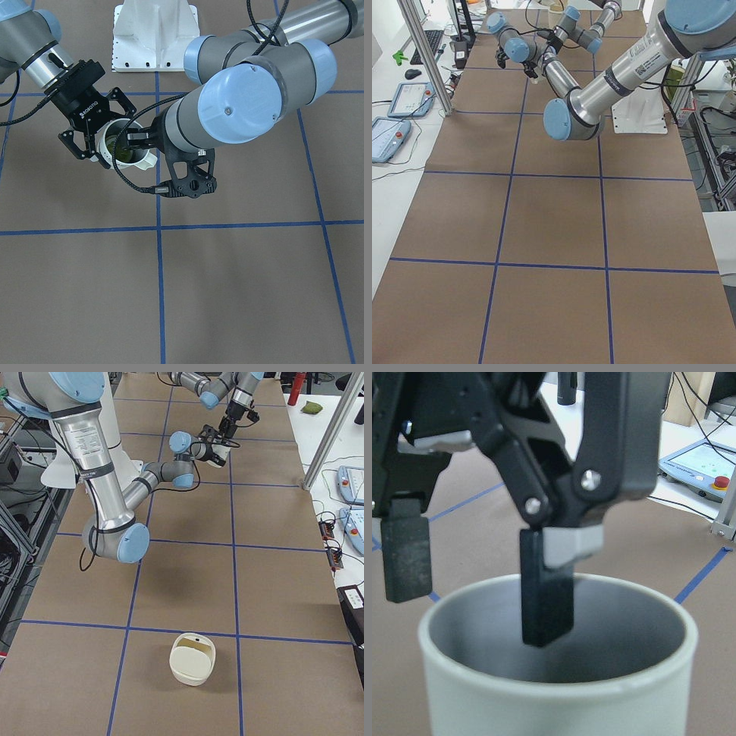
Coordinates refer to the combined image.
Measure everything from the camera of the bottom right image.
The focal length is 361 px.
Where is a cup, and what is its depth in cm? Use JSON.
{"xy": [505, 690], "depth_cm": 9.9}
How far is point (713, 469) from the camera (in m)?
0.859
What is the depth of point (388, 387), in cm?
15.4
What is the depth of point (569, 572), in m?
0.141
